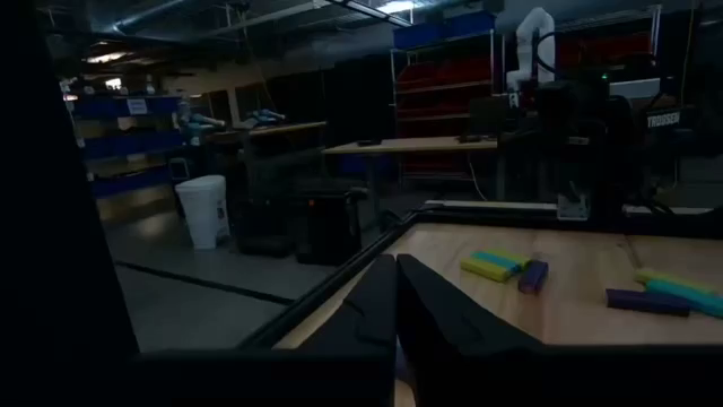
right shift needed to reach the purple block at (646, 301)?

yep

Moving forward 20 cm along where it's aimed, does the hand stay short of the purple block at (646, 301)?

yep

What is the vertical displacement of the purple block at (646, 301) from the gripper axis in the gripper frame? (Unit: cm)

It's 18.8 cm down.

